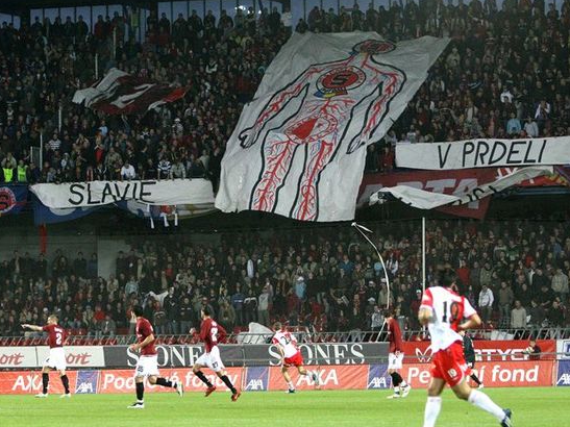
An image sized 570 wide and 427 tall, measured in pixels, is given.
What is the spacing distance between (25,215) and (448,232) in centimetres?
1726

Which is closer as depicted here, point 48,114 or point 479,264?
point 479,264

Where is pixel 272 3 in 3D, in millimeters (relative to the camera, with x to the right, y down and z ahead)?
(-524, -8806, 57357)

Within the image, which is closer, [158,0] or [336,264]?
[336,264]

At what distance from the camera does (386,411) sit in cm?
2426

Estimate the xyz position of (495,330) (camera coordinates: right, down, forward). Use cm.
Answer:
(606, 337, 3940)

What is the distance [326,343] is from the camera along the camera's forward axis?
3992 cm

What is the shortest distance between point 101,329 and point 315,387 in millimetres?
9799

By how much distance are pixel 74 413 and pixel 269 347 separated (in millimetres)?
14917

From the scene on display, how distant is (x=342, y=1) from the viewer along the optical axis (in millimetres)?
57209

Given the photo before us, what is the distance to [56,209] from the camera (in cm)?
4770

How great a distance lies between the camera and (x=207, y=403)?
2949 centimetres

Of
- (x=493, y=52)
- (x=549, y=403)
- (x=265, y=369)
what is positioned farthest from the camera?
(x=493, y=52)

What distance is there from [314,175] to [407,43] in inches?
322

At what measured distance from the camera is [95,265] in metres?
51.0

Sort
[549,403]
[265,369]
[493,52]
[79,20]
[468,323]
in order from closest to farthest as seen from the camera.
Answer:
[468,323] < [549,403] < [265,369] < [493,52] < [79,20]

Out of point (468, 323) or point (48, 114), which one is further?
point (48, 114)

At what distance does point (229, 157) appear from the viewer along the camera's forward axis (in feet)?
148

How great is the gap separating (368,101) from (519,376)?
11.8 m

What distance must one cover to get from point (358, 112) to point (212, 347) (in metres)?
15.4

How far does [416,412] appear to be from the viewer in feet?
78.5

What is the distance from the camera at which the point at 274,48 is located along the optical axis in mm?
51331

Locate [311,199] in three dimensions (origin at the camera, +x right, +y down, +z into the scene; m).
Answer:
(0.82, -0.44, 42.85)
